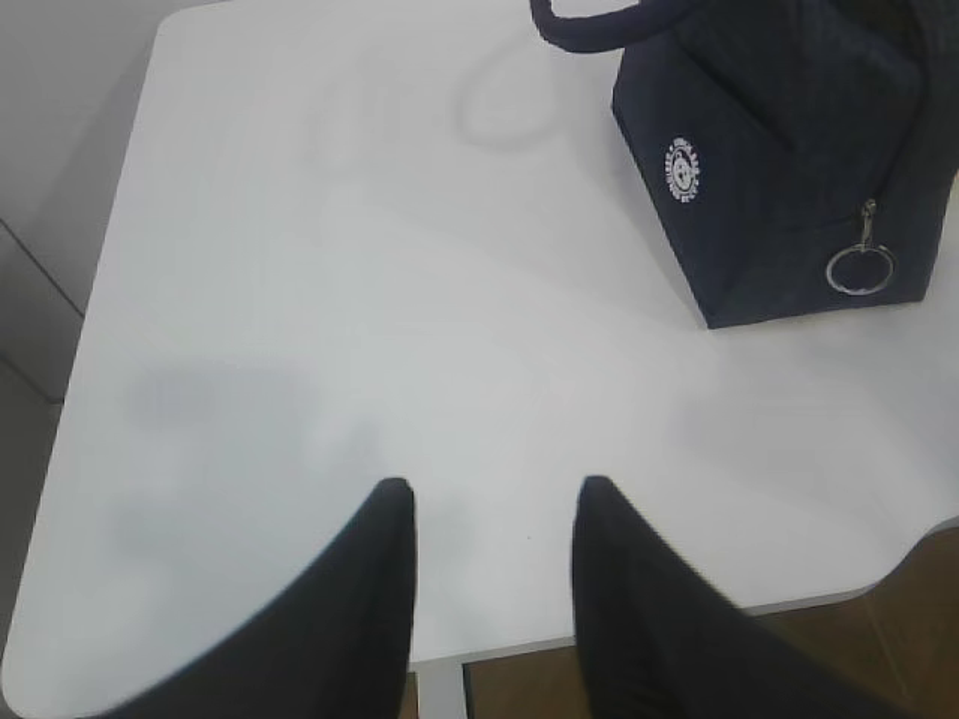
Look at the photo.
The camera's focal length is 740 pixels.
Need to know: does aligning with the lunch bag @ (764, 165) require a leftward move of the jaws? Yes or no?
no
Is the small white round logo to the gripper's left or to its right?
right
Which one, up or down in the camera frame, makes the tool point straight at the lunch bag?
up
